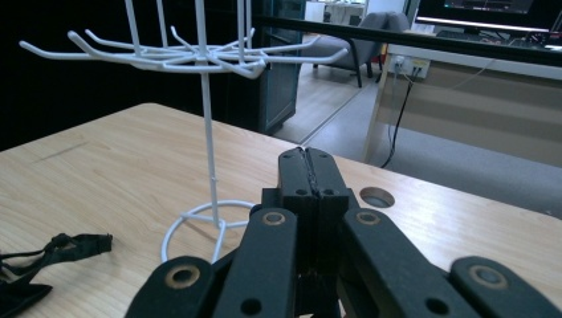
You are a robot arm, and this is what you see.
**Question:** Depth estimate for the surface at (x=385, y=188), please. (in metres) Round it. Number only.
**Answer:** 0.43

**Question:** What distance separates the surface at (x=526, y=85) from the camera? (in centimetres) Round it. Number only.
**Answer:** 114

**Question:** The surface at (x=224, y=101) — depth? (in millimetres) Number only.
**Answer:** 1444

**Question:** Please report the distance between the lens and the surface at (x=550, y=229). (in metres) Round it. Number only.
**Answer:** 0.38

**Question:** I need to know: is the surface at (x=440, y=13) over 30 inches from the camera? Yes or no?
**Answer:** yes

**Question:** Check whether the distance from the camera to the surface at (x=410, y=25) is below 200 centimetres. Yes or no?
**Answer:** no

